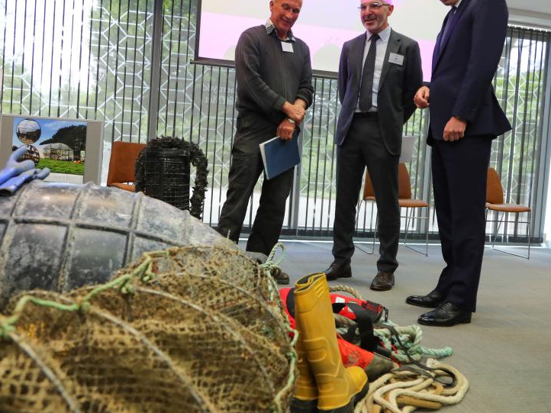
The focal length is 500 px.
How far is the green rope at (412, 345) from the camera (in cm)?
176.5
